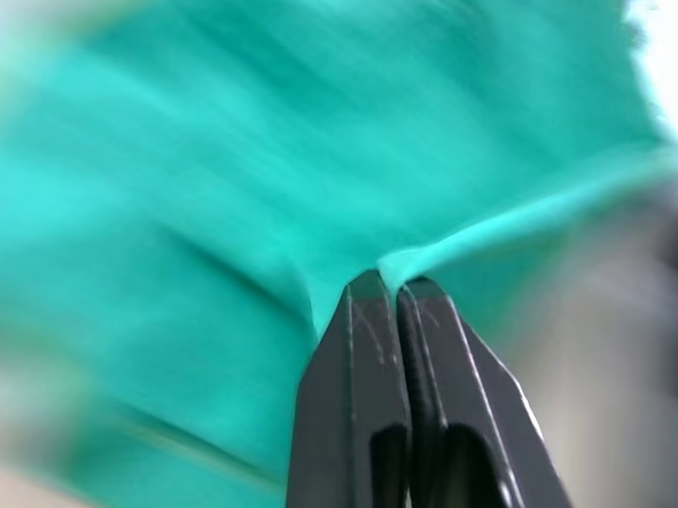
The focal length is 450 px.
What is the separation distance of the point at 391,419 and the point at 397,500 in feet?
0.04

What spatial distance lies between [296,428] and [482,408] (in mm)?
24

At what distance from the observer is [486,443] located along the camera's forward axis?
0.182 ft

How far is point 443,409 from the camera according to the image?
5.8 centimetres

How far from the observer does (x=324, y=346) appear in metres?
0.07

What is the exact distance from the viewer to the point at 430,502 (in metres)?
0.06

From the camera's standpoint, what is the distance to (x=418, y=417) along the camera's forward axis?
62 millimetres

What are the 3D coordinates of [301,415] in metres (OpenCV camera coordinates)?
(-0.005, 0.021, 0.060)

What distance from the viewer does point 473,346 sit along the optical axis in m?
0.07

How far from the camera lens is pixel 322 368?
66mm

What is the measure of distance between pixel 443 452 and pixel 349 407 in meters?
0.01

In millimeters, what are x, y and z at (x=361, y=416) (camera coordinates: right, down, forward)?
(3, 20, 57)

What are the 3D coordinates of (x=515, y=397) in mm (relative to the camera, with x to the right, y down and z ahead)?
(25, 20, 63)

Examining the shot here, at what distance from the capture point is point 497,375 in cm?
6.6

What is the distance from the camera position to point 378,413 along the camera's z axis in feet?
0.19
